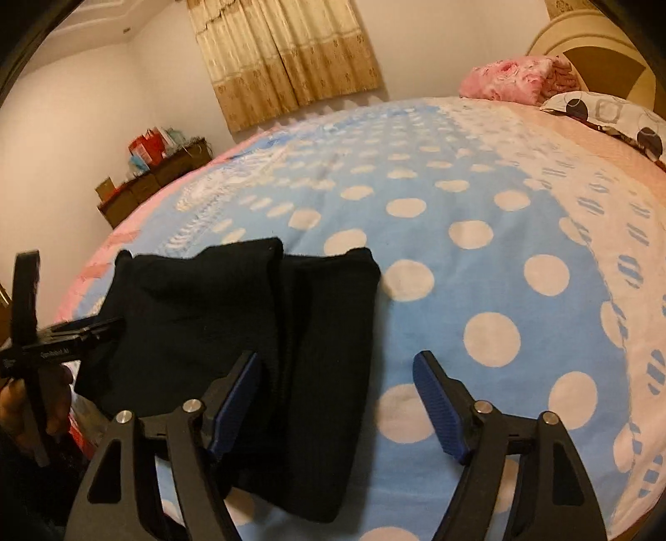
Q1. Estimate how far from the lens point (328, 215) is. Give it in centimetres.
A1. 21.3 centimetres

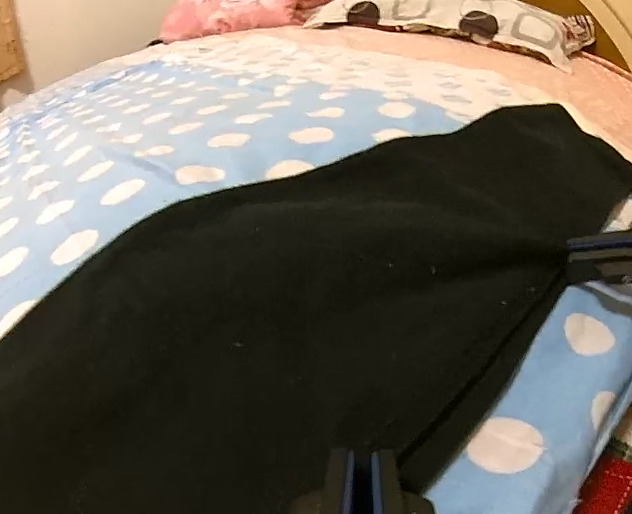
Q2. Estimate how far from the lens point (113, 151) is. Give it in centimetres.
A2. 34.8 centimetres

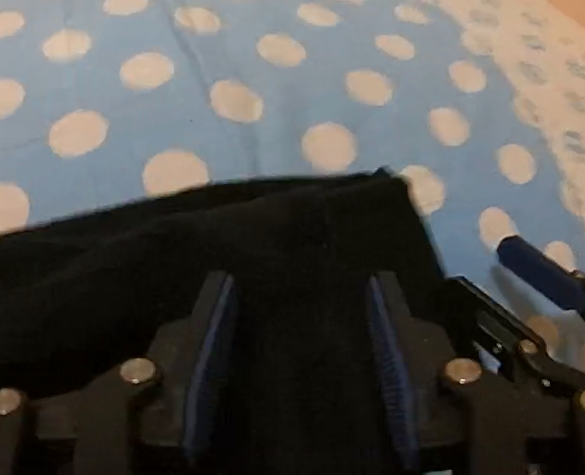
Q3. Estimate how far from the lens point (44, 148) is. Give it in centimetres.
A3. 20.6 centimetres

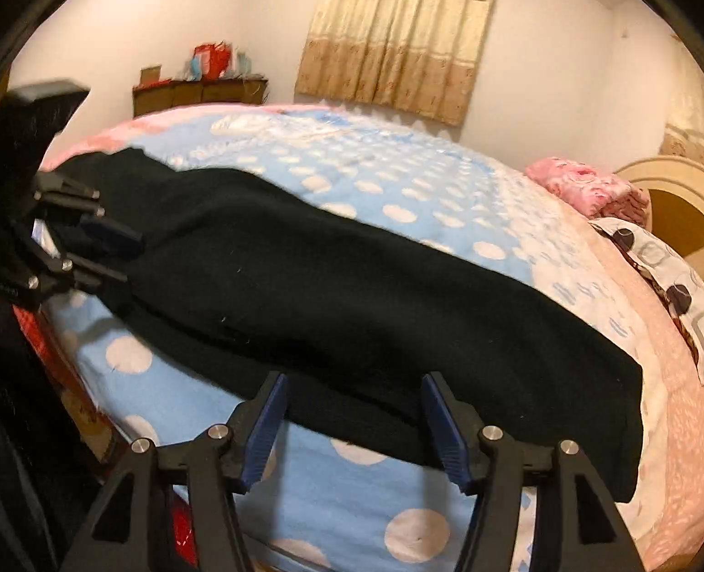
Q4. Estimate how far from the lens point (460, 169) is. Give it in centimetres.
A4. 55.4 centimetres

